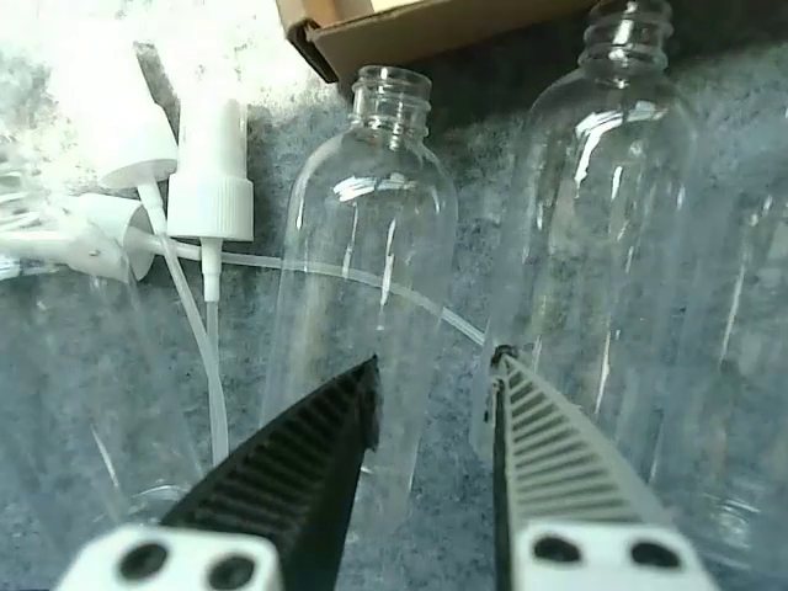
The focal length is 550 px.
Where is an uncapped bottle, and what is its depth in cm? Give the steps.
Position in the image: (363, 246)
Endpoints: (279, 288), (450, 310)
Apparent size = √((450 − 279)² + (310 − 288)²) = 172 px
Real size ≈ 5.1 cm
Distance = focal length × real size ÷ apparent size = 550 × 5.1 ÷ 172 = 16.3 cm
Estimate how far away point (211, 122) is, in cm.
15.0
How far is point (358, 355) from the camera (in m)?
0.165
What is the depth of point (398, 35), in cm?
12.6
